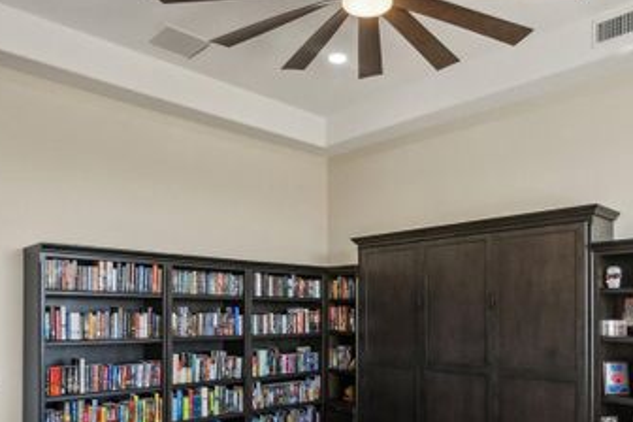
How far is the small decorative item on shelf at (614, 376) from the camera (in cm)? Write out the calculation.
Edges: (616, 361), (616, 395)
Physical size ≈ 22.5 cm
Size in the image = 395 - 361 = 34 px
Focal length ≈ 580 px
Depth = focal length * physical size / size in the image = 580 * 22.5 / 34 = 383.8 cm
